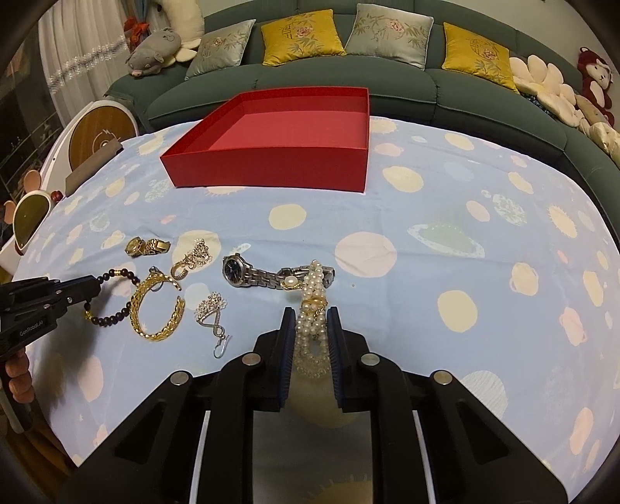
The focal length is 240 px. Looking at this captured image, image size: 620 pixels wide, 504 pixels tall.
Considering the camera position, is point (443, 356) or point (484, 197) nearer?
point (443, 356)

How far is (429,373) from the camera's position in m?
0.123

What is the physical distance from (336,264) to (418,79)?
891 mm

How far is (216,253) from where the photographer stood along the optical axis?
198 millimetres

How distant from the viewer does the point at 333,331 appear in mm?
98

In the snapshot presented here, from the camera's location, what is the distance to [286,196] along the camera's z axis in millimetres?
233

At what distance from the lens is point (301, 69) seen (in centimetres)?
76.0

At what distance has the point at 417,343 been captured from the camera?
13.6 cm

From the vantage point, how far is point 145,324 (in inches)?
6.20

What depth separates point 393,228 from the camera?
7.76 inches

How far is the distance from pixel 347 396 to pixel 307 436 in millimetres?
77

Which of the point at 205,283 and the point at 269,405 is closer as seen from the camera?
the point at 269,405

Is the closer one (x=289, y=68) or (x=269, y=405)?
(x=269, y=405)

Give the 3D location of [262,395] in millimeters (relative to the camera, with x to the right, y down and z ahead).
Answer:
(-15, 45, 63)

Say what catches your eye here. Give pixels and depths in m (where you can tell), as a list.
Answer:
- sofa cushions [302,37]
- pearl bracelet [310,321]
- silver watch [252,273]: 0.170 m

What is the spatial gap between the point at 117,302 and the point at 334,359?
0.215m

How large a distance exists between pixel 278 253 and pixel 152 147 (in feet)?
1.371

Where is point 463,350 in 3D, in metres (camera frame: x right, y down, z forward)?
(0.104, 0.067, 0.127)
